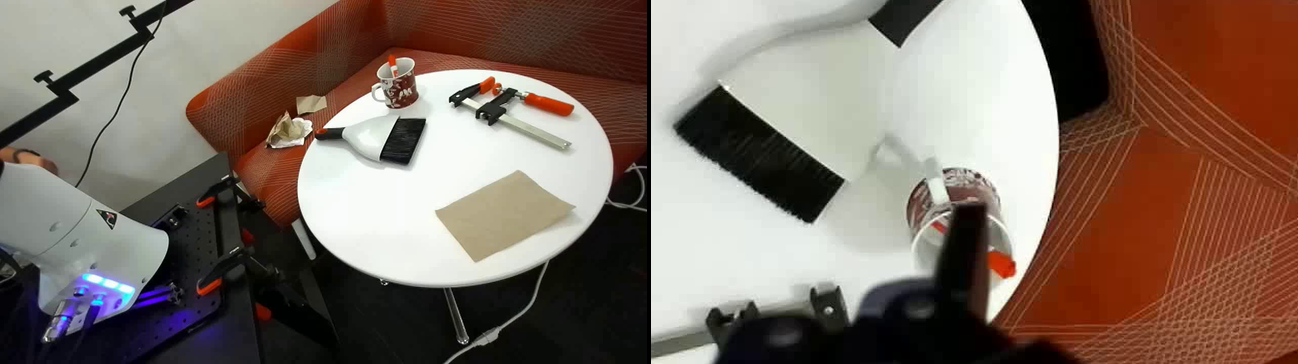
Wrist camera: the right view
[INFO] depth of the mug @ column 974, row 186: 28 inches
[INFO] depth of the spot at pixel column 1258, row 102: 43 inches
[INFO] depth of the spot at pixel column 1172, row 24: 40 inches
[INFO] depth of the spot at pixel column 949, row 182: 28 inches
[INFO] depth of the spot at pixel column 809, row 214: 29 inches
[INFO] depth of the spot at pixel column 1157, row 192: 45 inches
